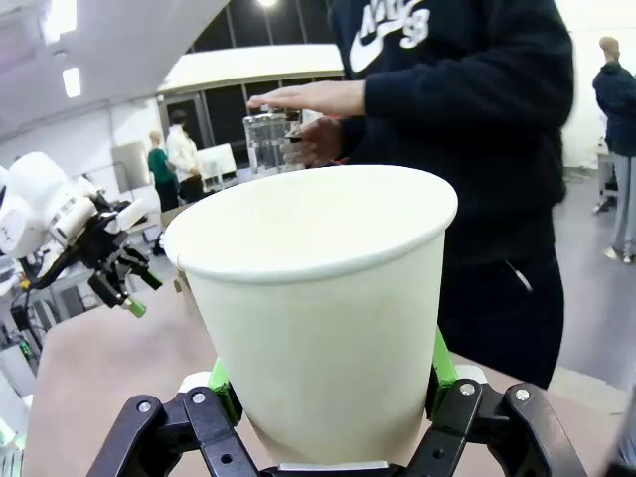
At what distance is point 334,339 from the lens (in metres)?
0.074

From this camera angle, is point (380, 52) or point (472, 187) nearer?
point (472, 187)

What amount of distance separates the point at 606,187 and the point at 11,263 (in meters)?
6.227

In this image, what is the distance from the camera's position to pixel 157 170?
172.86 inches

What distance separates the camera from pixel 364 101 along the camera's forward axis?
1.397 ft

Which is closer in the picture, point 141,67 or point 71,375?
point 71,375

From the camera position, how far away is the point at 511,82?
331 mm

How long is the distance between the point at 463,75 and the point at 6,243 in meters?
0.705

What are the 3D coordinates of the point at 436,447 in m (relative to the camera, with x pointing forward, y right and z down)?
(0.075, 0.028, 0.048)

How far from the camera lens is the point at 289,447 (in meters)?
0.098

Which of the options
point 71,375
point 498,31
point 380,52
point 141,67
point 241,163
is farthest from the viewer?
point 241,163

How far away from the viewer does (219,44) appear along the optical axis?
17.713 feet

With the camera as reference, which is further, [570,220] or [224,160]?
[224,160]

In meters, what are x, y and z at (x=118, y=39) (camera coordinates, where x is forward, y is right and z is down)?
(3.152, -2.225, -2.319)

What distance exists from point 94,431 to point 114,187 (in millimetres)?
6010

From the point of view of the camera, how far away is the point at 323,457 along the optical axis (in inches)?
3.81

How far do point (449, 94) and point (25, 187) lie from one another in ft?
2.047

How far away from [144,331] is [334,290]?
2.391 ft

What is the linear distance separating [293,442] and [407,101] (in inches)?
15.54

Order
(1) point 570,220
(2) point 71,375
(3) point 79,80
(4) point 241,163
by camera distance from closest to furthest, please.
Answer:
1. (2) point 71,375
2. (1) point 570,220
3. (3) point 79,80
4. (4) point 241,163

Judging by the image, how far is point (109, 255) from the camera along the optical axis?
0.518 meters

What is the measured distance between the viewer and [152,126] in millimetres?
5677

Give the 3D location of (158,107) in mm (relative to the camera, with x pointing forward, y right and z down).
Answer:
(5680, -2817, -2456)
